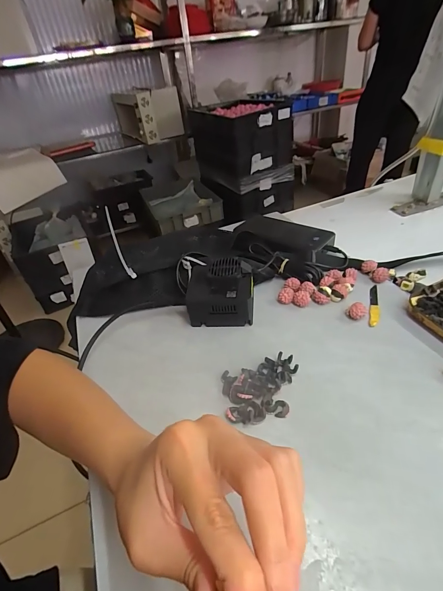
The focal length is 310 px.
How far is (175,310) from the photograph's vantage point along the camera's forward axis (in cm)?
42.1

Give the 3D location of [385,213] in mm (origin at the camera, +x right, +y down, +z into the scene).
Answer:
(319, -160, 609)

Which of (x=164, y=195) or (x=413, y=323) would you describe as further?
(x=164, y=195)

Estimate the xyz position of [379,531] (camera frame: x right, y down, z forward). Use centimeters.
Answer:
(10.7, 15.9, 21.1)

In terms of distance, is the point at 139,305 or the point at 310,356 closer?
the point at 310,356

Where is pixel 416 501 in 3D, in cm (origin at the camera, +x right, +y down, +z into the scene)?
(13.9, 14.7, 22.3)

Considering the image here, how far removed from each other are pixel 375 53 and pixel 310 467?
269.2 centimetres

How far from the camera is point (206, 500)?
13.1cm

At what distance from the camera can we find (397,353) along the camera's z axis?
0.326 meters

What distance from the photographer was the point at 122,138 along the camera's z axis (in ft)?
8.025

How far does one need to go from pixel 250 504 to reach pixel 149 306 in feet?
1.089

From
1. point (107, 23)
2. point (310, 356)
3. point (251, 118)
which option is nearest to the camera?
point (310, 356)

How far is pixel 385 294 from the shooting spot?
15.79 inches

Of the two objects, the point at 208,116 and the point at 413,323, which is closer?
the point at 413,323

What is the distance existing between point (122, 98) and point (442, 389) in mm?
2503

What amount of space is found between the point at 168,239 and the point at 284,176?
1.553 metres

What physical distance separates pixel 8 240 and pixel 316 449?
223.8 centimetres

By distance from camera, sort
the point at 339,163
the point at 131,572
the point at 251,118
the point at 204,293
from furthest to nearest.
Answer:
the point at 339,163 > the point at 251,118 > the point at 204,293 > the point at 131,572

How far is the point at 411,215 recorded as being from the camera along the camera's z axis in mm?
587

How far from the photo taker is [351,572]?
196 millimetres

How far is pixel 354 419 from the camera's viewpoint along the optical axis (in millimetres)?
273

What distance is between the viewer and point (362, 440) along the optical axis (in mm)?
260

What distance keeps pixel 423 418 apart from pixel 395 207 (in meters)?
0.463
